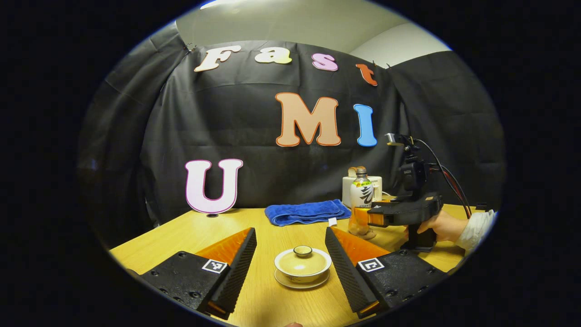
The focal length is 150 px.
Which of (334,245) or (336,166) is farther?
(336,166)

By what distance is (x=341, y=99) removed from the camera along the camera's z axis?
73.4 centimetres

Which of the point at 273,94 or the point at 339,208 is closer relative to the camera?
the point at 339,208

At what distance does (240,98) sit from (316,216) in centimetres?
71.9

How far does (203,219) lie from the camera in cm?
48.7

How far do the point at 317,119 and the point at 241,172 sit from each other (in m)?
0.490

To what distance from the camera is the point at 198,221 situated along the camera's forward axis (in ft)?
1.464

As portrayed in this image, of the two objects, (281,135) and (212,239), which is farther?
(281,135)

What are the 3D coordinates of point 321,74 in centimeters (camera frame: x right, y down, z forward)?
(19.6, -66.6, 71.8)

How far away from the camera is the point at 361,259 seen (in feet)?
0.257

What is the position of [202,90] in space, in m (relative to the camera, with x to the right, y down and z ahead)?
(-0.488, -0.490, 0.592)

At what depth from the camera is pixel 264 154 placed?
0.684m

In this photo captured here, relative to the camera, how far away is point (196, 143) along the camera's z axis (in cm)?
61.6

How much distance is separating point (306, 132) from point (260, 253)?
0.620 metres

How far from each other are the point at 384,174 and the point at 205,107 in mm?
1142

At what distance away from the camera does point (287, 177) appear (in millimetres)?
709

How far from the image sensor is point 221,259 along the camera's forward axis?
3.14 inches
